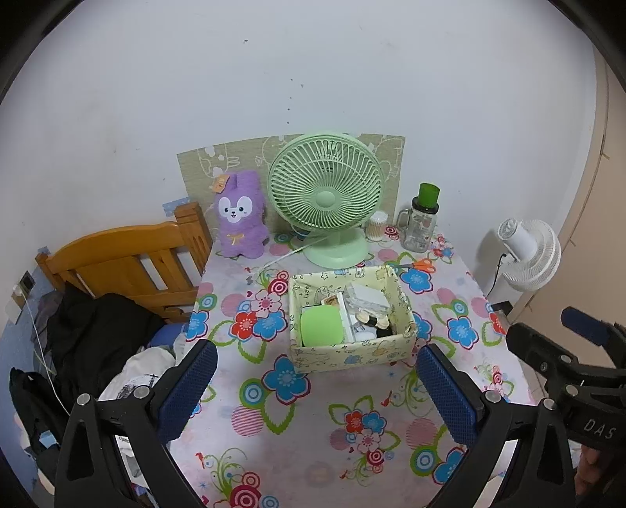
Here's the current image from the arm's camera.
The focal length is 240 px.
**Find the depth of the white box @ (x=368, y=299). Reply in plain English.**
Maybe 0.420 m.

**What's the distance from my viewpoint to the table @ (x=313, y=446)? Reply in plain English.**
About 0.305 m.

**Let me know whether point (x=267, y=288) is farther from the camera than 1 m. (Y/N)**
N

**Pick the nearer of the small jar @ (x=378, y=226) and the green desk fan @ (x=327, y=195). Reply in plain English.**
The closer one is the green desk fan.

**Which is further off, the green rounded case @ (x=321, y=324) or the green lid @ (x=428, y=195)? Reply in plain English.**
The green lid, it's more distant.

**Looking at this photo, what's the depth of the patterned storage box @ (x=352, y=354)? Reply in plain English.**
Roughly 0.348 m from the viewpoint.

